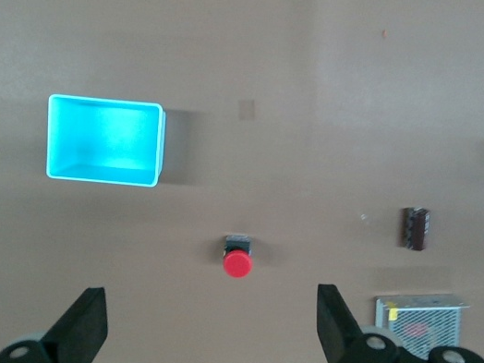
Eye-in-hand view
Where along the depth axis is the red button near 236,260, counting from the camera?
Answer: 49.1 cm
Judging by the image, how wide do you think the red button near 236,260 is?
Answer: 3.9 cm
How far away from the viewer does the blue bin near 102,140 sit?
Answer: 53.5 cm
